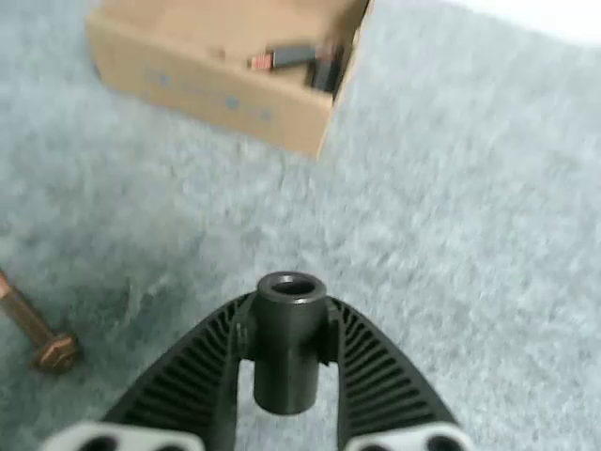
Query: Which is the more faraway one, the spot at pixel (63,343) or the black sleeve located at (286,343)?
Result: The spot at pixel (63,343) is farther.
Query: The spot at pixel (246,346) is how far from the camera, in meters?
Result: Somewhere near 0.112 m.
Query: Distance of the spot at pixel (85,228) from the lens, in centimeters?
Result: Close to 23.4 cm.
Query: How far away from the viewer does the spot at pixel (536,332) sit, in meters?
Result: 0.252 m from the camera.
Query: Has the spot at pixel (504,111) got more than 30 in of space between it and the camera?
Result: No
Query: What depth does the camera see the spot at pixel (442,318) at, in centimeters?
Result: It's roughly 24.5 cm from the lens.
